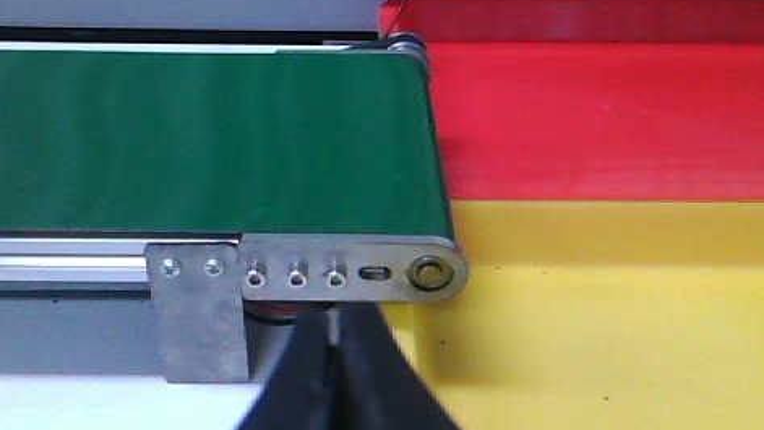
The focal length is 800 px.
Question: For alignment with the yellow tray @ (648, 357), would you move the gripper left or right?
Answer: right

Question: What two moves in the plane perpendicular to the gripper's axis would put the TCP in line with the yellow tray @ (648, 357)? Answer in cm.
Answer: It's 12.4 centimeters to the right and 12.1 centimeters down in the gripper's frame.

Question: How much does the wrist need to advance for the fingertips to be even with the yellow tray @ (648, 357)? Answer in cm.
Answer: Looks like 17.8 centimeters.

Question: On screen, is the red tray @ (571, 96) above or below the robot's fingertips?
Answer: The red tray @ (571, 96) appears above the robot's fingertips in the frame.

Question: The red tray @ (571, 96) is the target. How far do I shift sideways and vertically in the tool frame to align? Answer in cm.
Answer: The sideways and vertical offset from the gripper's axis to the red tray @ (571, 96) is 14.8 centimeters to the right and 7.6 centimeters down.

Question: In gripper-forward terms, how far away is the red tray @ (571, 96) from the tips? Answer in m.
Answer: Something like 0.396 meters.

